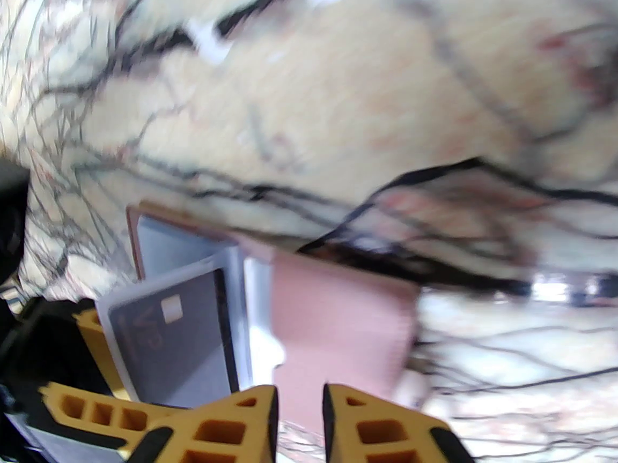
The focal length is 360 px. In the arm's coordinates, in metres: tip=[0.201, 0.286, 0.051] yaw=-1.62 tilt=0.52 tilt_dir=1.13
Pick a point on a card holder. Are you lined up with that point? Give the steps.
Card holder: pixel (343, 311)
Spot straight below the gripper: (363, 302)
Error right in the picture ~ -0.007 m
Error up in the picture ~ -0.006 m
Picture right, in the arm's axes = (cos(yaw), sin(yaw)) = (cos(-1.62), sin(-1.62)) = (-0.049, -0.999)
Picture up, in the arm's axes = (-sin(yaw), cos(yaw)) = (0.999, -0.049)
Move = error right * picture right + error up * picture up = -0.007 * (-0.049, -0.999) + (-0.006) * (0.999, -0.049) = (-0.006, 0.007) m
Goal = tip + move = (0.201, 0.286) + (-0.006, 0.007) = (0.195, 0.293) m
Length of the move = sqrt((-0.006)**2 + 0.007**2) = 0.009 m
Lined up (within 0.02 m)? 0.009 < 0.02, so yes
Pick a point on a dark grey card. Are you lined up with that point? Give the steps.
Dark grey card: pixel (171, 343)
Spot straight below the gripper: (363, 302)
Error right in the picture ~ -0.066 m
Error up in the picture ~ -0.023 m
Picture right, in the arm's axes = (cos(yaw), sin(yaw)) = (cos(-1.62), sin(-1.62)) = (-0.049, -0.999)
Picture up, in the arm's axes = (-sin(yaw), cos(yaw)) = (0.999, -0.049)
Move = error right * picture right + error up * picture up = -0.066 * (-0.049, -0.999) + (-0.023) * (0.999, -0.049) = (-0.020, 0.067) m
Goal = tip + move = (0.201, 0.286) + (-0.020, 0.067) = (0.181, 0.353) m
Length of the move = sqrt((-0.020)**2 + 0.067**2) = 0.070 m
Lined up (within 0.02 m)? 0.070 >= 0.02, so no
